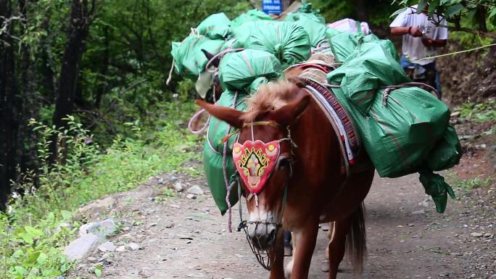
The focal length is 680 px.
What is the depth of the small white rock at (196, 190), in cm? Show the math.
Opposite edges: (187, 190), (203, 192)
Physical span ≈ 22.2 cm
Span in the image = √((203 − 187)² + (192 − 190)²) = 16 px
Depth = focal length × physical span ÷ span in the image = 680 × 22.2 ÷ 16 = 943.5 cm
